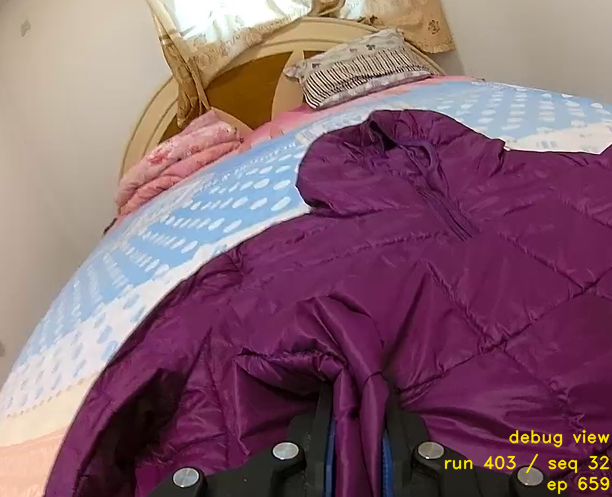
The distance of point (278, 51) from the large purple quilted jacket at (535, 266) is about 1.6 m.
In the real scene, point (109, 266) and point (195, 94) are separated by 1.1 m, point to point.
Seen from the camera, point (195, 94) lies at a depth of 1.5 m.
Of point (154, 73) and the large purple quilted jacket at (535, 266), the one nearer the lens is the large purple quilted jacket at (535, 266).
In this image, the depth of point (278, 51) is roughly 1.4 m.
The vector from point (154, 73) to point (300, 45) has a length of 0.8 m.
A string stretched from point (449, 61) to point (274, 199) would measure 1.6 m.
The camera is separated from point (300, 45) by 1.4 m.
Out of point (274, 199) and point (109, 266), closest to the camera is point (274, 199).
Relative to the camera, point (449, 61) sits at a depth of 1.4 m.
